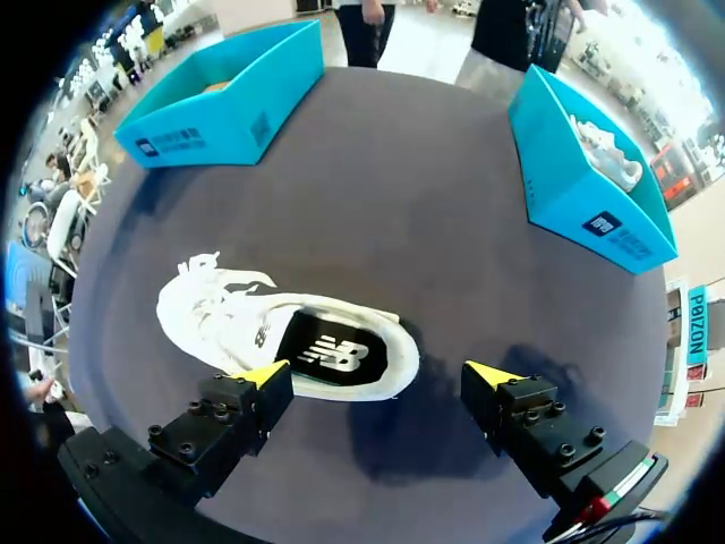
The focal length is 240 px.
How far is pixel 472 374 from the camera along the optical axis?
10.1 centimetres

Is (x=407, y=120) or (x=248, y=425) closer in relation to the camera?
(x=248, y=425)

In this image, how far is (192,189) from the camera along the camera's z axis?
0.919 ft

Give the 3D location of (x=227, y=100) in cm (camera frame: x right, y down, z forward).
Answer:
(-17.3, -20.3, 17.3)

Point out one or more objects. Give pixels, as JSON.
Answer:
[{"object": "black insole", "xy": [327, 353]}]

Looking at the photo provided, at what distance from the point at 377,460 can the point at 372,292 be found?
194 mm

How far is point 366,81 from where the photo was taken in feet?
1.177

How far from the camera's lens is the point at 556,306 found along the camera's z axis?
0.867ft

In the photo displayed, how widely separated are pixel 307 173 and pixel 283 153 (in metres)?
0.063

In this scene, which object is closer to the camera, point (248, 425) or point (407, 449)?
point (248, 425)

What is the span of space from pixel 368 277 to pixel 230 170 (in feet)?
0.903

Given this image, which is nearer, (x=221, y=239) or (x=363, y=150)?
(x=221, y=239)

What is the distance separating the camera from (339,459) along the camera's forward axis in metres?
0.208

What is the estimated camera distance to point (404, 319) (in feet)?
0.826

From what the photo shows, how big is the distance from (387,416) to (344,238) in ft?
0.671

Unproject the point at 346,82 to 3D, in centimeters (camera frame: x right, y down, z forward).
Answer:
(-6.5, -39.3, 35.5)

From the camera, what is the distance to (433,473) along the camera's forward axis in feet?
0.679

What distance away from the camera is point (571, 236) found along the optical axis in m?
0.282
